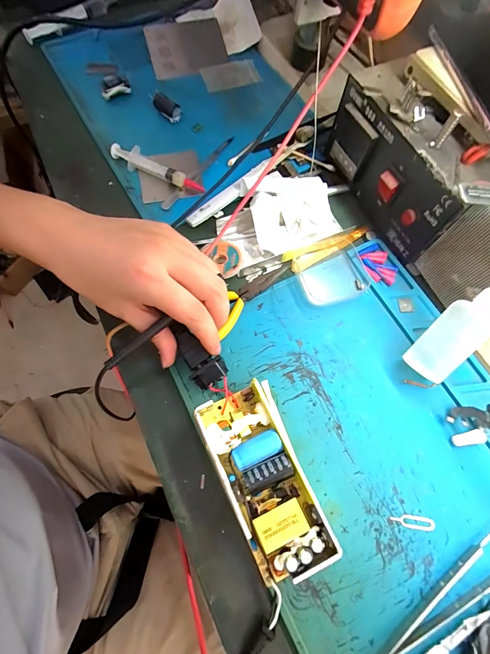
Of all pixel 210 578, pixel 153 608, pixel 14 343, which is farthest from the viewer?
pixel 14 343

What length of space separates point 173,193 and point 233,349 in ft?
0.63

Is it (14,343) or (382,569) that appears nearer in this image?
(382,569)

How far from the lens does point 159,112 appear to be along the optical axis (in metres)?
0.38

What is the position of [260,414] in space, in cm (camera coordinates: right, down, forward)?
(1.2, 7.0, 23.4)

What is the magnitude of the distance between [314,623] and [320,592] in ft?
0.06

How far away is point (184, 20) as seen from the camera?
0.43 m

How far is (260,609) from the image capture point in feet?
0.64

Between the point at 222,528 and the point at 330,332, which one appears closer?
the point at 222,528

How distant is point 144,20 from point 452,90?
406 millimetres

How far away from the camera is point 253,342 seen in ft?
0.90

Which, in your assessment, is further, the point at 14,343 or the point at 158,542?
the point at 14,343

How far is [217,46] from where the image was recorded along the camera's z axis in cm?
42.4

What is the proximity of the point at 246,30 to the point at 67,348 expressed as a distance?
103.1 centimetres

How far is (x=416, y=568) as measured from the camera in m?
0.21

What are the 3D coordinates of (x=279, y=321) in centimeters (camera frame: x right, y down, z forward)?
(3.2, -0.4, 28.6)

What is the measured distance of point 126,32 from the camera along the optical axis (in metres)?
0.42

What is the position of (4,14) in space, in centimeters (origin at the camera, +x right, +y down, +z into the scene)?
(-33.1, -42.4, 44.3)

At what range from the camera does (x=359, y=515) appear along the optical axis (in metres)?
0.22

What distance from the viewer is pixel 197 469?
0.754ft

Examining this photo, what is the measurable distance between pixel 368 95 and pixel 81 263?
274 millimetres

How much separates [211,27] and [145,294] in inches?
16.82

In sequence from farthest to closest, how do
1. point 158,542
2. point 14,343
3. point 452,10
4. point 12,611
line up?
point 14,343, point 158,542, point 452,10, point 12,611
